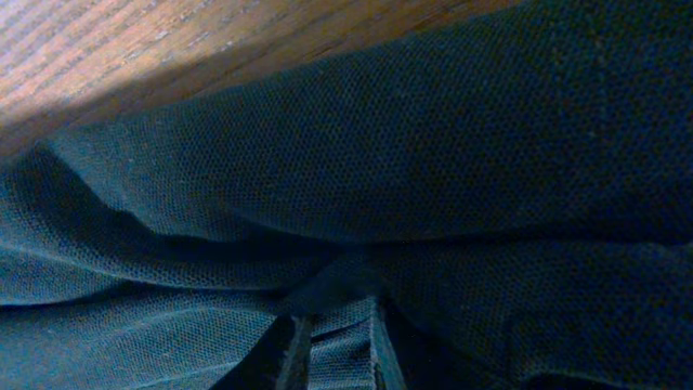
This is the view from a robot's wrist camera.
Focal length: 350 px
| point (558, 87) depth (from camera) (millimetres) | 65 |
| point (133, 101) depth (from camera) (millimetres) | 90 |
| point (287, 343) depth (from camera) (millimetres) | 67 |
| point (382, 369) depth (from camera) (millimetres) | 79 |
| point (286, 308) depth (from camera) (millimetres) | 94 |
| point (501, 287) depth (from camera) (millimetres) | 72 |
